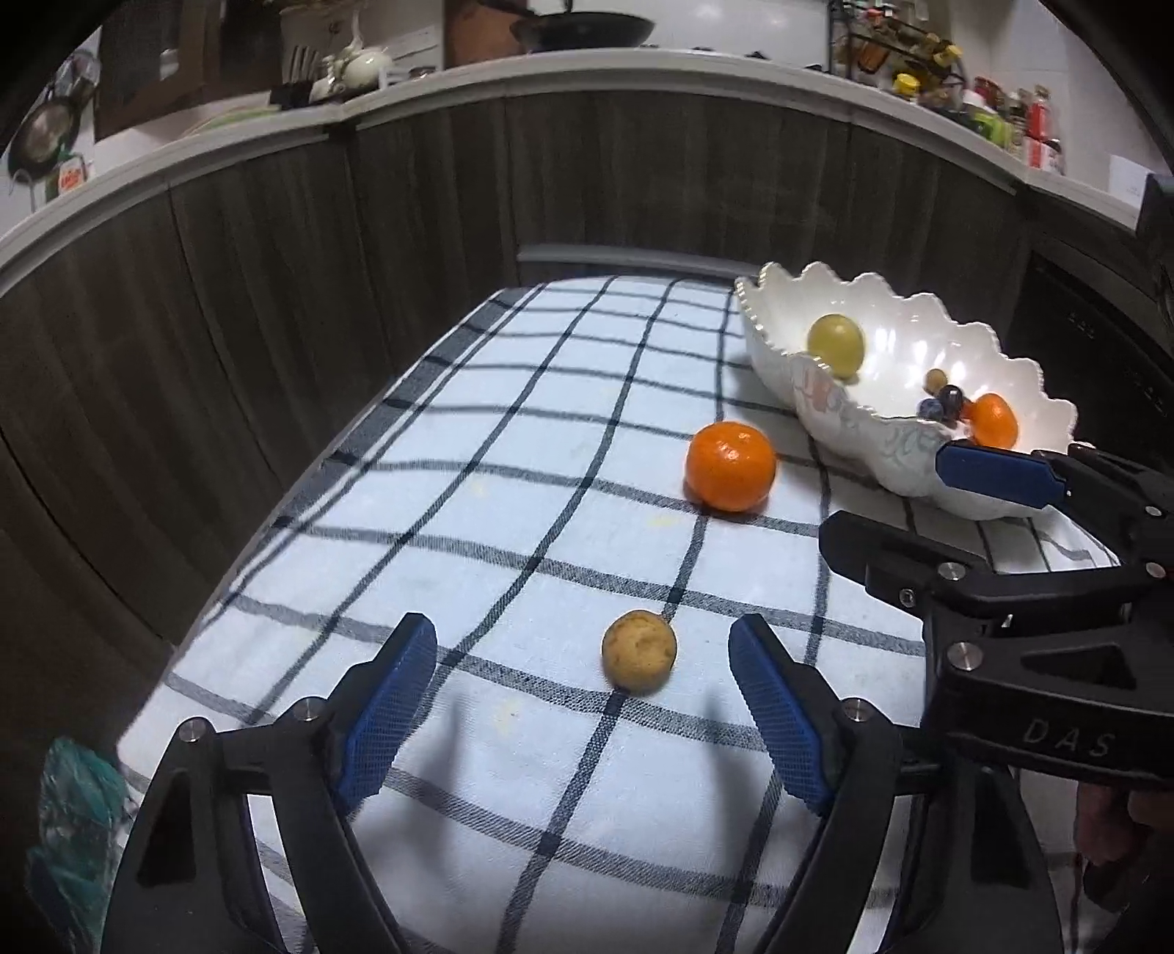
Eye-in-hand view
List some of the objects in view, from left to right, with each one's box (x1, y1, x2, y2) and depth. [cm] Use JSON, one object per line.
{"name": "small brown potato", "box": [602, 610, 677, 694], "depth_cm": 14.0}
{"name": "orange cherry tomato", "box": [685, 421, 776, 512], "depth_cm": 19.3}
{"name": "white scalloped bowl", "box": [736, 262, 1076, 520], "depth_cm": 17.2}
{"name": "green grape", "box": [807, 313, 866, 379], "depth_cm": 27.1}
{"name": "dark blueberry", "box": [917, 398, 944, 422], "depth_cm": 24.7}
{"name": "dark blueberry", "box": [937, 384, 965, 421], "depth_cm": 24.3}

